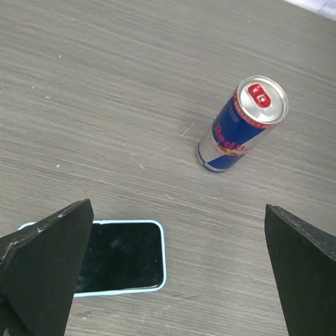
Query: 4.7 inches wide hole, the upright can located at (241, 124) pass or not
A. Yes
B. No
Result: A.
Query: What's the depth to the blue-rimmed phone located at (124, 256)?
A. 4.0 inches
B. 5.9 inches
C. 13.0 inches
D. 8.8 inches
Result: C.
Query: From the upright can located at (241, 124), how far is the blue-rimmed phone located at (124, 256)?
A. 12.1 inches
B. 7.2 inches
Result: B.
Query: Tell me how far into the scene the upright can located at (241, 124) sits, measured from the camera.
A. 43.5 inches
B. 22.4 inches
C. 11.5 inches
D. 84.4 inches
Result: C.
